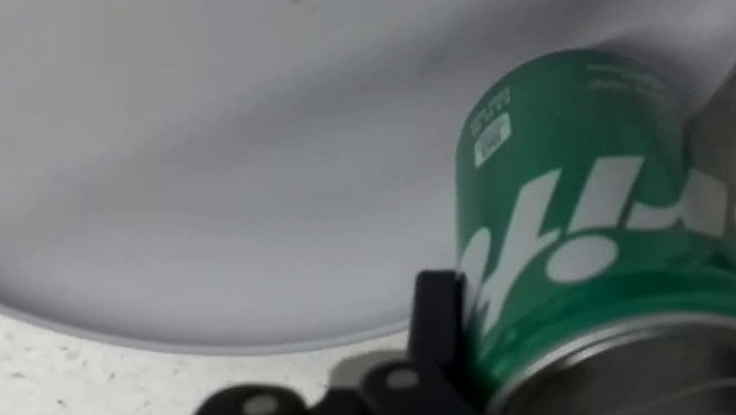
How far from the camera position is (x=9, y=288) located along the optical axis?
0.25m

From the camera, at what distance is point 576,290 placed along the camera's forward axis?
0.13 metres

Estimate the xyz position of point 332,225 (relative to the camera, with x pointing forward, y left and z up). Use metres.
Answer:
(0.244, 0.009, -0.005)

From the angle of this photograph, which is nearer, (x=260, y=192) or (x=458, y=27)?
(x=458, y=27)

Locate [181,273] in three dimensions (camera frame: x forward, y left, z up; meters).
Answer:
(0.253, 0.051, -0.018)

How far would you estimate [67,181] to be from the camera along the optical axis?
247mm

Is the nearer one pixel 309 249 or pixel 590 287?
pixel 590 287

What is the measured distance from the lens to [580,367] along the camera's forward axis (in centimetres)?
12.7

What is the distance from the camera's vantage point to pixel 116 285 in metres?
0.25

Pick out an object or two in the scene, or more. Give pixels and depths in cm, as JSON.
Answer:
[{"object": "can", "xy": [569, 121], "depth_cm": 16.7}]

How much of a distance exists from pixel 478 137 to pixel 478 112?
11 mm

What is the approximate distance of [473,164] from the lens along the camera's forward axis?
0.18 m

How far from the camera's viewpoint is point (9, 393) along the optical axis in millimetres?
287

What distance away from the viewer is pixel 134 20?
22.5cm

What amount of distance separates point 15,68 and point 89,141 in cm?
2.4

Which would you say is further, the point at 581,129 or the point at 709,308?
the point at 581,129

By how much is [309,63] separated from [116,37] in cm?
4.7

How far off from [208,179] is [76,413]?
0.10m
